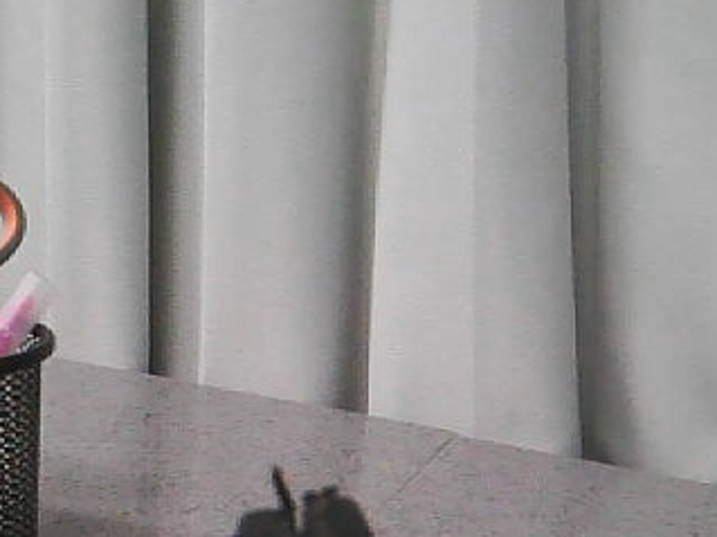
Checking: how far is the point at (x=659, y=335) from my camera right now?
Around 65.6 centimetres.

Checking: how far is the point at (x=378, y=338) from my camera right now?
Around 68.5 centimetres.

Checking: how far is the point at (x=140, y=293) from my camera right now?
Around 74.1 centimetres.

Checking: how far is the point at (x=315, y=144) from my camera right now?
Around 68.8 centimetres.

Checking: how far is the point at (x=1, y=241) from my camera right now?
Around 47.6 centimetres.

